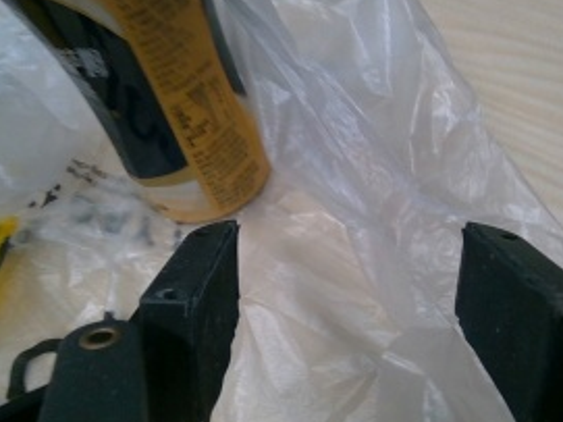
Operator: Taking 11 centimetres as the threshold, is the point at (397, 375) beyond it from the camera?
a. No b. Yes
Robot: b
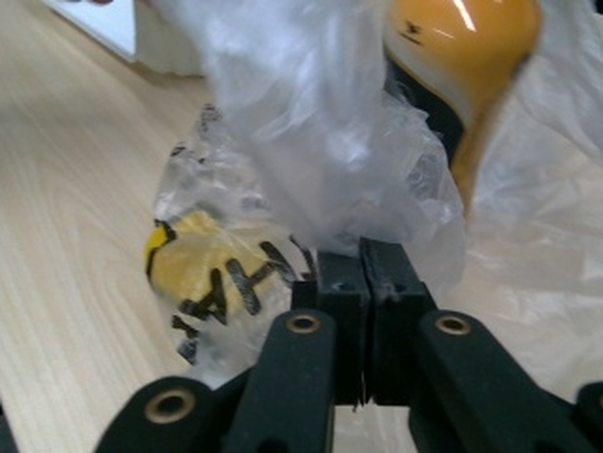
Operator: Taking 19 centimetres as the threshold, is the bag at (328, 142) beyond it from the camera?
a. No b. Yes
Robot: a
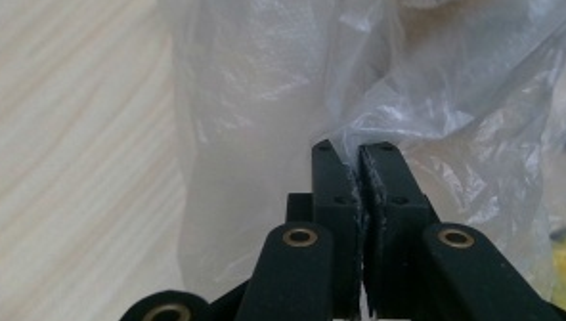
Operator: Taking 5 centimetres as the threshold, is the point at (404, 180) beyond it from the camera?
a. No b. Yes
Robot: b
